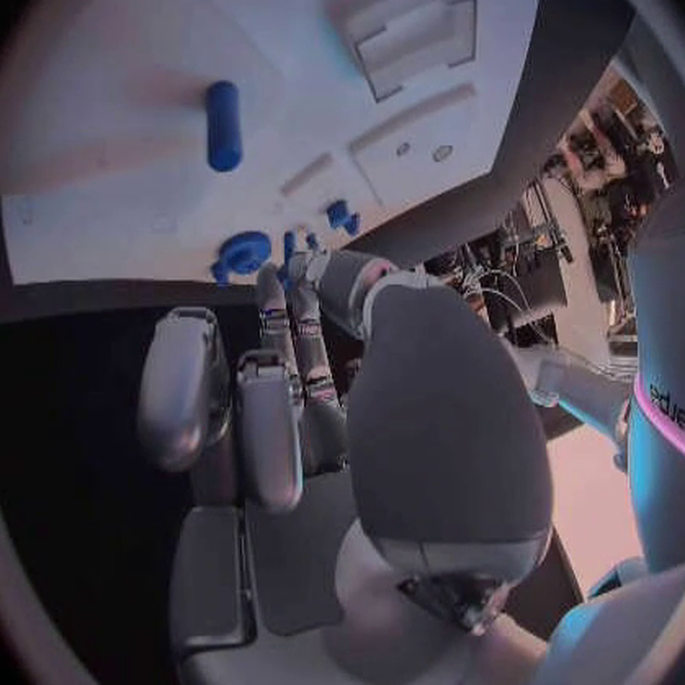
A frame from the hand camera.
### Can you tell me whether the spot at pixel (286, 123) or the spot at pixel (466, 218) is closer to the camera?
The spot at pixel (286, 123).

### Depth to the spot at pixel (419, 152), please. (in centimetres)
Approximately 17.3 cm.

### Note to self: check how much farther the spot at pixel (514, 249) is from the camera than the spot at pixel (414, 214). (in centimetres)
Approximately 83.4 cm.

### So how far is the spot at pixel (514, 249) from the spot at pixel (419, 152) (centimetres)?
Approximately 150.6 cm.

